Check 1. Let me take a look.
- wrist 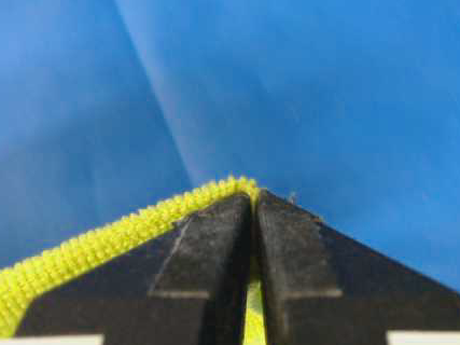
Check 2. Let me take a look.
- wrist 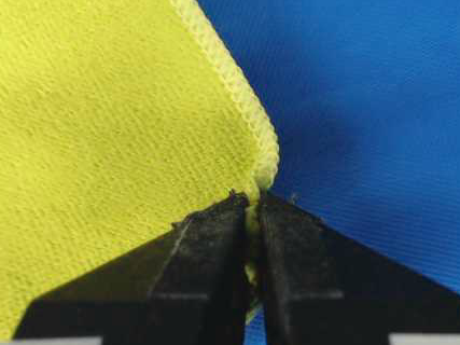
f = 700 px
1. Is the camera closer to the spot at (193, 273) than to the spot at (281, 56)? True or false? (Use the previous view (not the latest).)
true
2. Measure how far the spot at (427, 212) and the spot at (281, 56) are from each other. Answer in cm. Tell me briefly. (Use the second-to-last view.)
It's about 8.6 centimetres.
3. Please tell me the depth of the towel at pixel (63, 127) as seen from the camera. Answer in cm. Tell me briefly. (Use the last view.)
Estimated at 18.2 centimetres.
